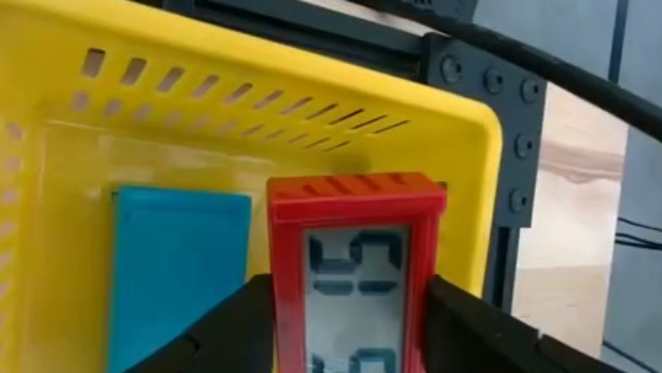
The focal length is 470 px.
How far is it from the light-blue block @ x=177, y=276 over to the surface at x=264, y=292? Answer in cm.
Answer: About 3.7 cm apart.
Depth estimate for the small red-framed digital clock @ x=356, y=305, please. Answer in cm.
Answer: Approximately 10.1 cm.
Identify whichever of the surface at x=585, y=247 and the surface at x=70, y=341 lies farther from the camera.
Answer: I think the surface at x=585, y=247.
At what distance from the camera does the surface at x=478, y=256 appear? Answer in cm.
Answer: Maybe 11.9 cm.
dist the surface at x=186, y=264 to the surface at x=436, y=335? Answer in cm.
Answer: It comes to 6.5 cm.
